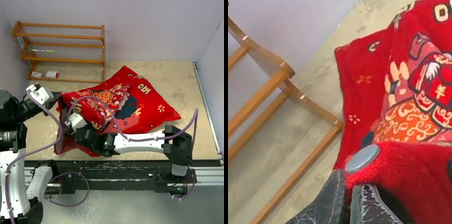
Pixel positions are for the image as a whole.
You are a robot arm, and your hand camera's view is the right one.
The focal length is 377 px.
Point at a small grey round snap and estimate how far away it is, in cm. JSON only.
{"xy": [361, 158], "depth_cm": 13.2}
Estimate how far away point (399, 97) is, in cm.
56.8
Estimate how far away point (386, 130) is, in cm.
54.7
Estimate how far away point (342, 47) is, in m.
0.792
